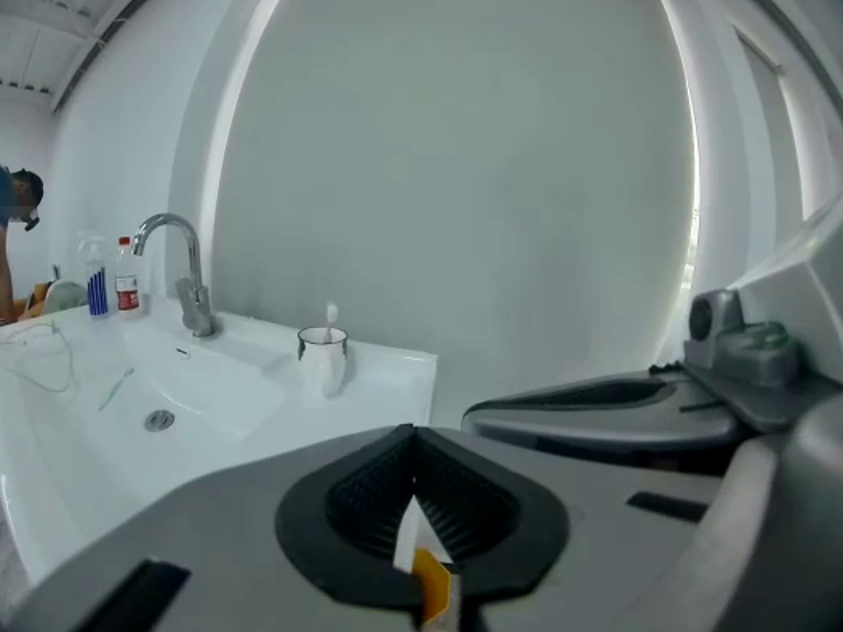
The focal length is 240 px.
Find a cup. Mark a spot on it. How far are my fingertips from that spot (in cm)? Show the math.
Where the fingertips would meet: pixel (427, 420), depth ≈ 11.0 cm
Cup: pixel (320, 359), depth ≈ 32.9 cm
Ahead = object depth − fingertip depth = 32.9 − 11.0 = 21.9 cm
Right of the fingertips ≈ -13.7 cm
Down from the fingertips ≈ 1.8 cm
Straight-line distance = √(ahead² + right² + down²) = √(21.9² + (-13.7)² + 1.8²) = 25.9 cm
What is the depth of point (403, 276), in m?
0.61
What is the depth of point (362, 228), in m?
0.60
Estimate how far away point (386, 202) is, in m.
0.58
